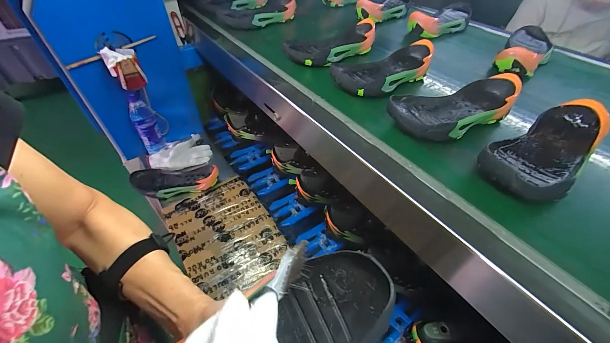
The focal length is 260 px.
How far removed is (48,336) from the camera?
0.556 ft

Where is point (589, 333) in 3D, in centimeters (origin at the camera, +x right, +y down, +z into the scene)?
(23.9, 13.6, 22.2)

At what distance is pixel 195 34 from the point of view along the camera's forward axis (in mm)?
843

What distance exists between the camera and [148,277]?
29.9cm

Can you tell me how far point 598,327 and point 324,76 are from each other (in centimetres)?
52.4

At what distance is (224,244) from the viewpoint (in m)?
0.680

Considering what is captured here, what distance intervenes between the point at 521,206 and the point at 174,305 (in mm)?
415

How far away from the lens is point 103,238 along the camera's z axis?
0.315 metres

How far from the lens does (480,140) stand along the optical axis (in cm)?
40.8

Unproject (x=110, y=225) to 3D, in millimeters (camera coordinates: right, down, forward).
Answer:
(-237, 66, 322)

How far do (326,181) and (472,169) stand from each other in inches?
16.46

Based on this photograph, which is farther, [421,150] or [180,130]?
[180,130]

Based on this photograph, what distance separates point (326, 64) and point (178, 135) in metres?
0.656

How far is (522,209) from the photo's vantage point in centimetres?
31.6

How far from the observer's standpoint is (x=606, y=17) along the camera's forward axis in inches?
37.72

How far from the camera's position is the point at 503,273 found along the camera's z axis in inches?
10.11

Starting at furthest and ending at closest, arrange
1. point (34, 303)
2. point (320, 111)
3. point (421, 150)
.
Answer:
point (320, 111), point (421, 150), point (34, 303)

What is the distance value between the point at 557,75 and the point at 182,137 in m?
1.078

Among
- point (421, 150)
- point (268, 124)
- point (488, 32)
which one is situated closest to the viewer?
point (421, 150)

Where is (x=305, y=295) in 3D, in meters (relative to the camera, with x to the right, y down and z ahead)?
(0.001, 0.116, 0.247)

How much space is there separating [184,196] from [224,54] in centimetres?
42.8

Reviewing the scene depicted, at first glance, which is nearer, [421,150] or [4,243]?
[4,243]

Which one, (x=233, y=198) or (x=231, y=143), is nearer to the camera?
(x=233, y=198)
